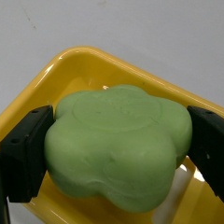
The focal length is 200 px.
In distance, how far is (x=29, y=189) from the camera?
0.07m

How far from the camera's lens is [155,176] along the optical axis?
0.206 feet

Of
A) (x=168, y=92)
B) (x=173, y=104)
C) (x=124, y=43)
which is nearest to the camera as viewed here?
(x=173, y=104)

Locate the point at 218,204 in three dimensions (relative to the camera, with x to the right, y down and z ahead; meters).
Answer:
(0.057, 0.049, 0.111)

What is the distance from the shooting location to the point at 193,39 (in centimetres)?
17.8

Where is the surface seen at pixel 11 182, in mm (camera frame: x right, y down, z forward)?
(-34, 24, 67)

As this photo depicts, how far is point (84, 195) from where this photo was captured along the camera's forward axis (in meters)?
0.07

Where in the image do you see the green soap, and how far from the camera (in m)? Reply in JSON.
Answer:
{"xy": [116, 144], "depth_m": 0.066}

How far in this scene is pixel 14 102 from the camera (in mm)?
109

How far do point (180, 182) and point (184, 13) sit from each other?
15.5cm

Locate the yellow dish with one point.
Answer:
[24,112]

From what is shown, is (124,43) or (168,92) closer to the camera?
(168,92)

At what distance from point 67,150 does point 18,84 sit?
0.11 metres

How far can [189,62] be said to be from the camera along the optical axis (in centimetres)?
16.7

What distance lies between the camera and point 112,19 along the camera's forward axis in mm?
189

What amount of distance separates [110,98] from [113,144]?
25 mm

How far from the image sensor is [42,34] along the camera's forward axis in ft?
0.59

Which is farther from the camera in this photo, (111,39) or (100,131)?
(111,39)

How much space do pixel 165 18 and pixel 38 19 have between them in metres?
0.12
